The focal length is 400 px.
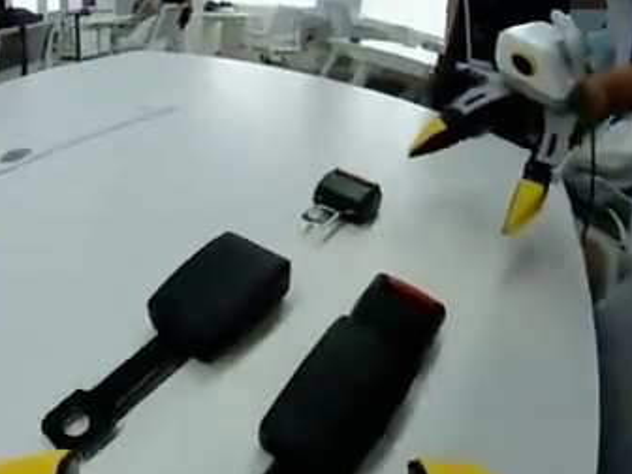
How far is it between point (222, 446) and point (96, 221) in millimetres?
220

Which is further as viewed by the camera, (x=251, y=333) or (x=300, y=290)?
(x=300, y=290)

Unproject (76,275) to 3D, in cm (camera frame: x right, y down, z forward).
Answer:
(-16.4, 2.5, 23.8)

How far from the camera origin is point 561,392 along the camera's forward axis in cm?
22.8

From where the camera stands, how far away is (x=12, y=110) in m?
0.520

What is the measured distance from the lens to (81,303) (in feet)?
0.719

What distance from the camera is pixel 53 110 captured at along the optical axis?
520mm

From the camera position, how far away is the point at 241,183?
378mm

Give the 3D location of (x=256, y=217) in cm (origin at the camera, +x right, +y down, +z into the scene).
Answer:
(-4.9, -1.7, 33.2)

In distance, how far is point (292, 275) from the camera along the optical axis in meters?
0.278

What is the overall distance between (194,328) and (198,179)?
0.211 meters

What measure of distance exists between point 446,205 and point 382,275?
0.203m

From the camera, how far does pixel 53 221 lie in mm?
284

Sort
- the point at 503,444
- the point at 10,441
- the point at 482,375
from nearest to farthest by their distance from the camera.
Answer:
the point at 10,441 < the point at 503,444 < the point at 482,375

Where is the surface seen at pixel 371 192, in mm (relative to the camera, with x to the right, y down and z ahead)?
(50, -39, 350)

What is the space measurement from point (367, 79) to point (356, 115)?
1.910 meters

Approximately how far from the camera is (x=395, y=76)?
2302mm

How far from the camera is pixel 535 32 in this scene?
0.914 feet

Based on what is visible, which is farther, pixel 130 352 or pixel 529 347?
pixel 529 347

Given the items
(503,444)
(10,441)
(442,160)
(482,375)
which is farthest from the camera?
(442,160)

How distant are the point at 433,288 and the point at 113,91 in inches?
24.66

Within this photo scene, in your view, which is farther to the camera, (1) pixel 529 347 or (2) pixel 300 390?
(1) pixel 529 347

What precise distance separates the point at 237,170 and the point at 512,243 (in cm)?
29.3
